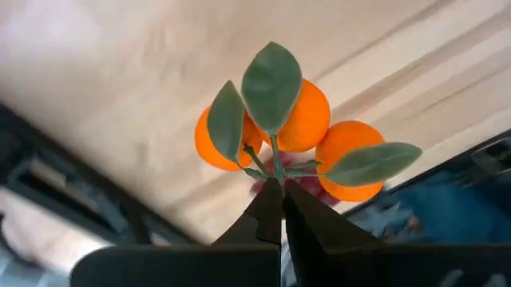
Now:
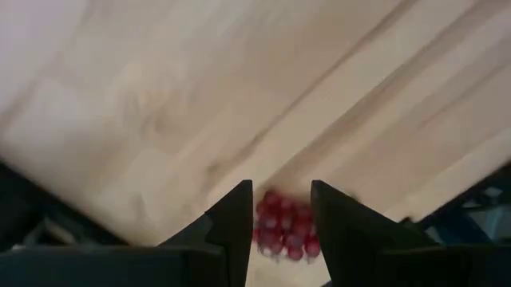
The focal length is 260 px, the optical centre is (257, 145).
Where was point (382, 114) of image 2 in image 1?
[400, 94]
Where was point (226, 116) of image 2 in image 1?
hidden
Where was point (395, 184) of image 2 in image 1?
hidden
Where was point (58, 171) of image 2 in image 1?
[50, 101]
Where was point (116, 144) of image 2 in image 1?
[130, 80]
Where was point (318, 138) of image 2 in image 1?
[340, 107]
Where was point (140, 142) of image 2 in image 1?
[159, 82]
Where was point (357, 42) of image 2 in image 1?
[405, 20]
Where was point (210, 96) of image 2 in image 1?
[250, 46]
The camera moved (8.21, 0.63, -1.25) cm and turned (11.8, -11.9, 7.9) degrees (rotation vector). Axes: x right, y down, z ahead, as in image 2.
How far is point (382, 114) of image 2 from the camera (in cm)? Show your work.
Match in image 1: (400, 94)
Lens distortion: small
With the camera's turn undone = (400, 94) rotated by (-11.8, 11.9, -7.9) degrees = (469, 119)
Disparity in x = 469 - 382 = 87 px
Pixels from centre = 469 - 257 = 212 px
Depth = (focal length * move right - pixels from centre * move ahead) / disparity = (260 * 8.21 - 212 * (-1.25)) / 87 = (2134.6 - (-265)) / 87 = 2399.6 / 87 = 27.6 cm
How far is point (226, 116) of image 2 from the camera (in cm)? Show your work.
Match in image 1: hidden, so can't triangulate
Depth by eye ~ 26.9 cm
